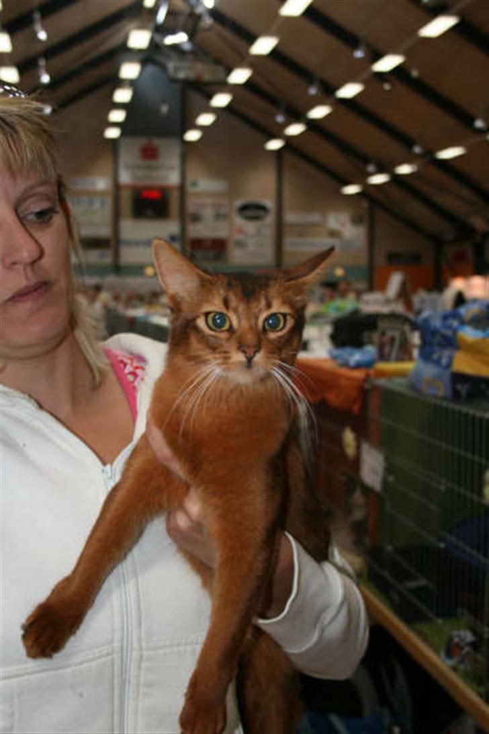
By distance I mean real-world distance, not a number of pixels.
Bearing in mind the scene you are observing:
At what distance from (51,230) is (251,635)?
29.0 inches

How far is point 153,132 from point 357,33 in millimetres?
4252

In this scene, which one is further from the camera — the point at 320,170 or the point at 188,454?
the point at 320,170

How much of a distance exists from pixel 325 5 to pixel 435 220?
9.14 metres

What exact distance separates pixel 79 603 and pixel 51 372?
0.42m

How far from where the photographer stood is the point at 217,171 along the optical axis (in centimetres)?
888

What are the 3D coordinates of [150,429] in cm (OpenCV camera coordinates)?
(-14, 10, 124)

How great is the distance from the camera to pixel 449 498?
2625 millimetres

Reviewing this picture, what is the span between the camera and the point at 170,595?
1.26m

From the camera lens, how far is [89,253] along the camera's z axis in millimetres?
10602

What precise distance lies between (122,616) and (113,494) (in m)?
0.19

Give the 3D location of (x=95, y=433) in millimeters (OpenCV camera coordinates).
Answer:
(-256, 113, 1383)

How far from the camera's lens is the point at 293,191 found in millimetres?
10844

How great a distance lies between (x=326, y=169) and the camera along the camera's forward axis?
649 centimetres

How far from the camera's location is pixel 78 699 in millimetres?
1186

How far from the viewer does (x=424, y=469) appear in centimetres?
274

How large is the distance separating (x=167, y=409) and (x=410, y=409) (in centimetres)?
171

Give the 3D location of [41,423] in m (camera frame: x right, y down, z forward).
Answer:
(-0.32, 0.09, 1.30)

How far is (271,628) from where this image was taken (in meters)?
1.22

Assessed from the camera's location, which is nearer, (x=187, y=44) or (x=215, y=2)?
(x=215, y=2)

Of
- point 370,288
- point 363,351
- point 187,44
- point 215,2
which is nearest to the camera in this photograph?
point 215,2

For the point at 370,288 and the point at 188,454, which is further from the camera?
the point at 370,288

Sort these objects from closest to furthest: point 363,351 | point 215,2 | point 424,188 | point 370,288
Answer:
point 215,2 → point 363,351 → point 424,188 → point 370,288
